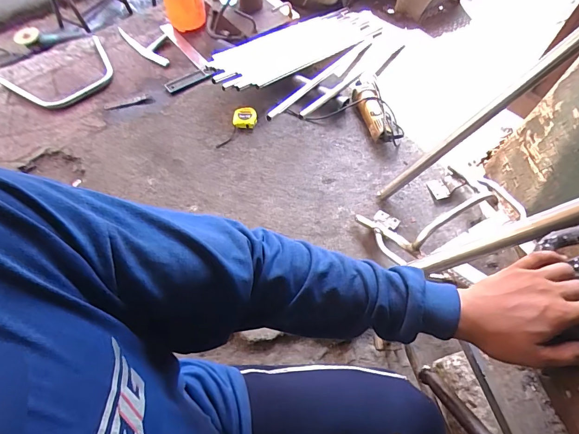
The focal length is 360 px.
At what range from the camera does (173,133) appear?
106.0cm

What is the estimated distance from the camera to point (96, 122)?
104.1cm

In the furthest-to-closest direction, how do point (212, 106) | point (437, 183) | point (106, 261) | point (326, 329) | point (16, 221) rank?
point (212, 106)
point (437, 183)
point (326, 329)
point (106, 261)
point (16, 221)

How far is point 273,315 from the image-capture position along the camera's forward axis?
368 mm

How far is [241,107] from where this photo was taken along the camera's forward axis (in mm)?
1075

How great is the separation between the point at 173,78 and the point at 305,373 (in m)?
0.983

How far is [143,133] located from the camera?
104.8cm

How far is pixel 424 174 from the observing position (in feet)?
3.409

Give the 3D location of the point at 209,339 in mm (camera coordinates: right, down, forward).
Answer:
(-84, 128, 377)

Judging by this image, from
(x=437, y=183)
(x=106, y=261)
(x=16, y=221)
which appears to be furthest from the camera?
(x=437, y=183)

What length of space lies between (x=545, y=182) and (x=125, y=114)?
1.130m

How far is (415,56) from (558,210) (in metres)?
0.902

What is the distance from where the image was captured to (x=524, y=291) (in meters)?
0.346

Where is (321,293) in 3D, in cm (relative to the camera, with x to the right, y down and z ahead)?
(3.2, 7.6, 35.6)

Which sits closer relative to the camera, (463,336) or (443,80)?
(463,336)

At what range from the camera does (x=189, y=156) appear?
1.018 m

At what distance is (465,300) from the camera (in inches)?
13.82

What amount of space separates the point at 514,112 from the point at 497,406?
901 millimetres

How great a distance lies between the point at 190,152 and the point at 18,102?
0.510m

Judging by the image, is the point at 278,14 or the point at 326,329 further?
the point at 278,14

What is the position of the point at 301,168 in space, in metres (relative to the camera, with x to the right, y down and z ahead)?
(0.034, -0.140, 1.035)

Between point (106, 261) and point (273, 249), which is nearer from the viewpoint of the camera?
point (106, 261)

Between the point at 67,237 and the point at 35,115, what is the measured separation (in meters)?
1.042
